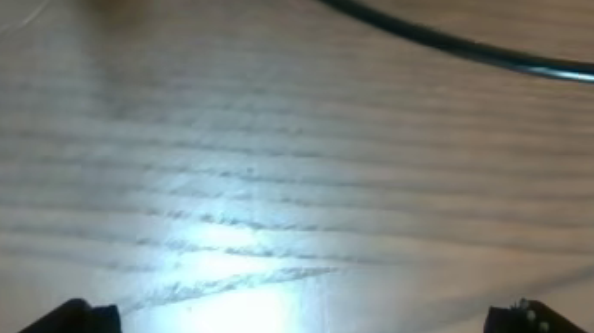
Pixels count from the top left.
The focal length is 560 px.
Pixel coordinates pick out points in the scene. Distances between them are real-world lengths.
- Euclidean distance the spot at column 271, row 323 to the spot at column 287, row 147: 6 centimetres.
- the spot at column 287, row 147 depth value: 17 centimetres.
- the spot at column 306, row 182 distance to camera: 17 centimetres.
